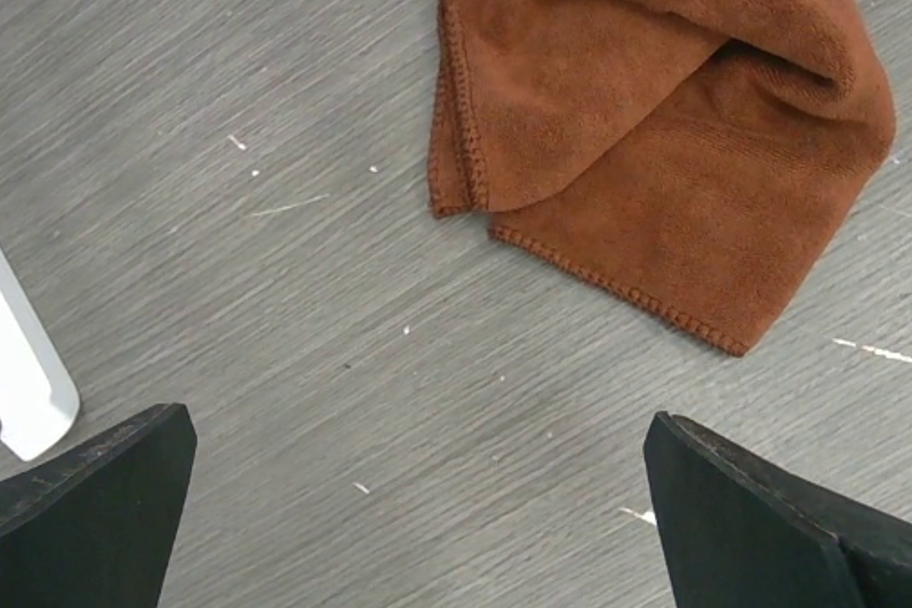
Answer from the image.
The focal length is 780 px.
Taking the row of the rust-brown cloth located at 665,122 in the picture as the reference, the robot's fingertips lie below it.
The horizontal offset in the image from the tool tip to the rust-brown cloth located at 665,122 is 9.3 cm to the right.
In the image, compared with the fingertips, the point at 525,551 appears lower.
